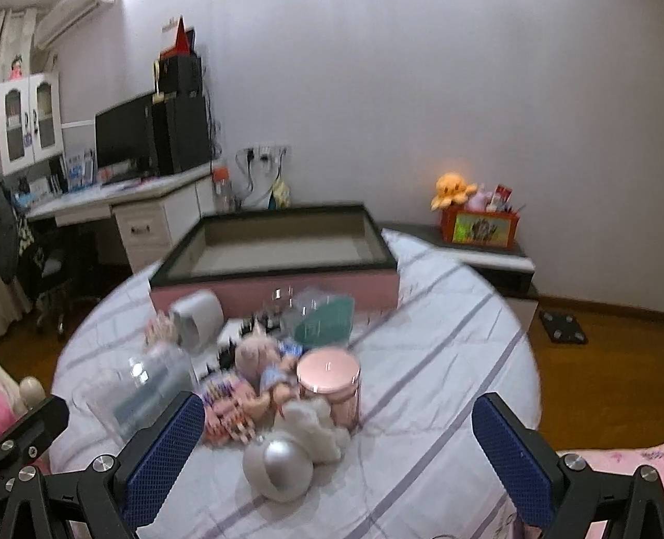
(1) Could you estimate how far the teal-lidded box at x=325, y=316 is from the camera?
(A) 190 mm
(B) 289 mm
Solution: B
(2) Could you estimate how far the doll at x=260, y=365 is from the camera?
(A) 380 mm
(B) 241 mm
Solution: B
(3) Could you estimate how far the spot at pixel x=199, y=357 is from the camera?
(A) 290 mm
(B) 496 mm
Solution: A
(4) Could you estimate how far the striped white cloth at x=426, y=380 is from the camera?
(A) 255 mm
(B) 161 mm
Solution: A
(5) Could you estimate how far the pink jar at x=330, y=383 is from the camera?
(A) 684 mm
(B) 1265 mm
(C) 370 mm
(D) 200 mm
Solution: D
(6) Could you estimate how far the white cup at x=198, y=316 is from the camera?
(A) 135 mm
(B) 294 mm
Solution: B
